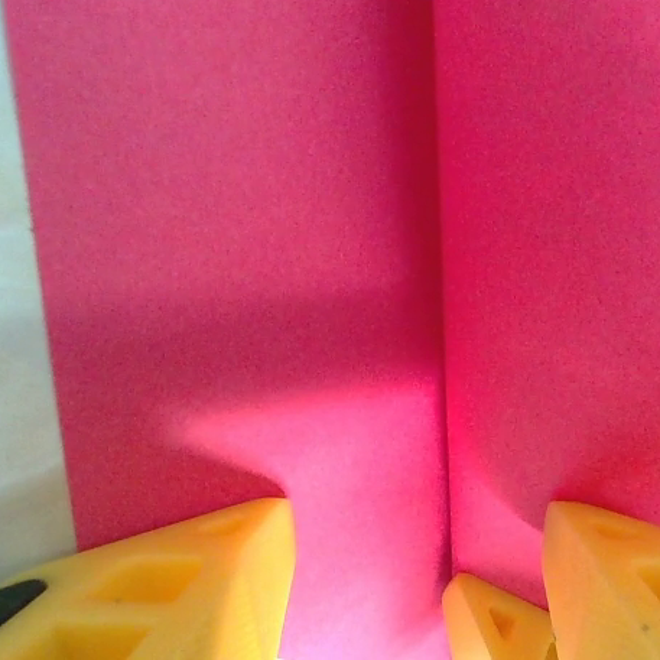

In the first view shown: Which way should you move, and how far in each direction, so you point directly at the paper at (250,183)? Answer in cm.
left: 2.1 centimeters; up: 5.6 centimeters
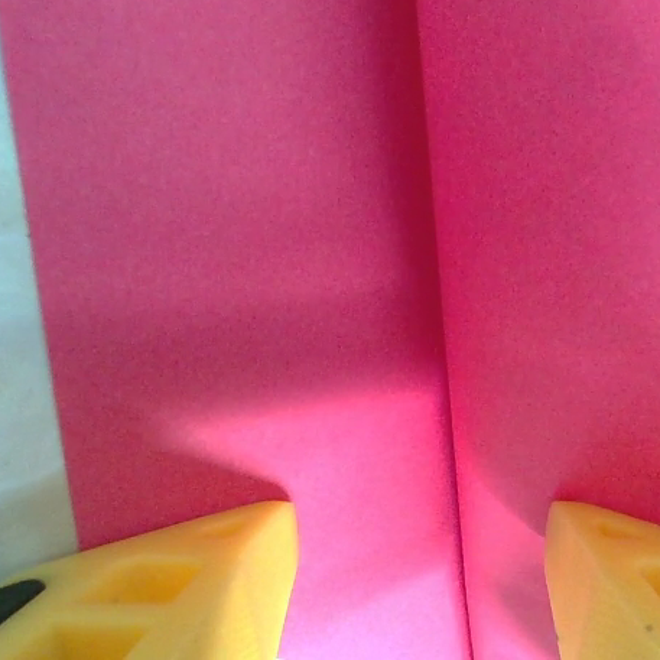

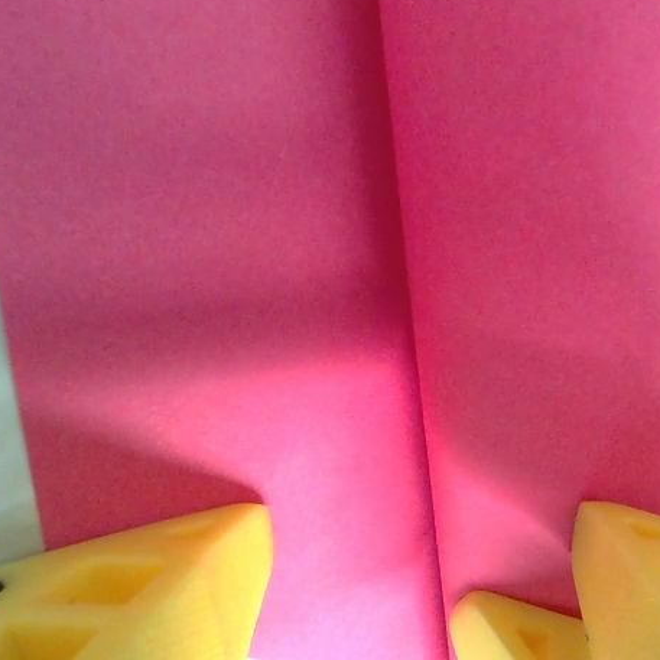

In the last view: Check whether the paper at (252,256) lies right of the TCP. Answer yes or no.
no
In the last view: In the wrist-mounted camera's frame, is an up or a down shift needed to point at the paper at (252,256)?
up
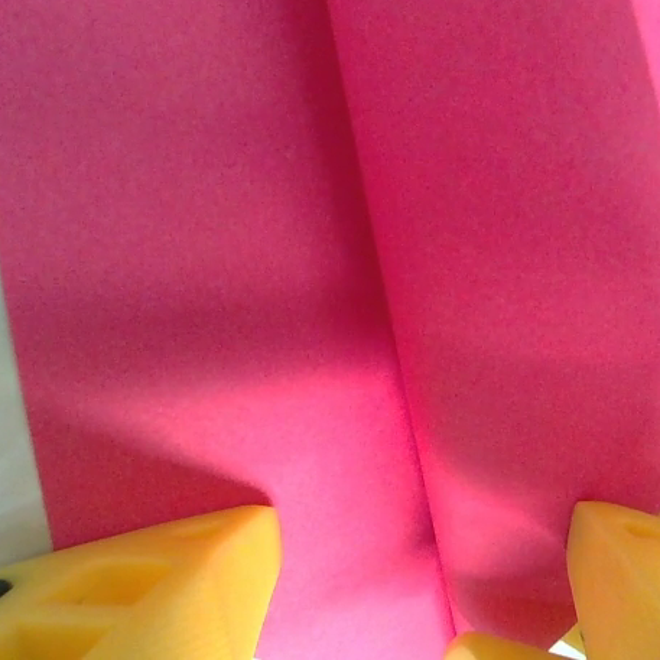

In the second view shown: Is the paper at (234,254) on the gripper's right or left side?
left
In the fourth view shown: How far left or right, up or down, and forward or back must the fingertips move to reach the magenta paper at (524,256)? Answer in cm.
right: 1.4 centimeters; up: 4.5 centimeters; forward: 0.5 centimeters
